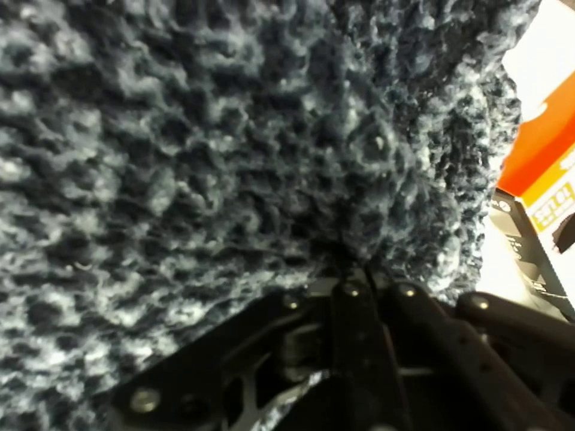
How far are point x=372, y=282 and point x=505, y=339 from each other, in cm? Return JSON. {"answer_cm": 3.8}
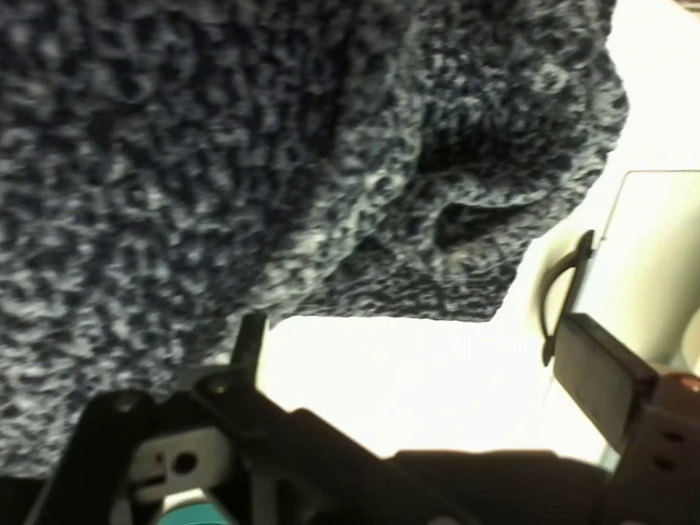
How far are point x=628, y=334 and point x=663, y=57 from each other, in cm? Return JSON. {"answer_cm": 25.9}
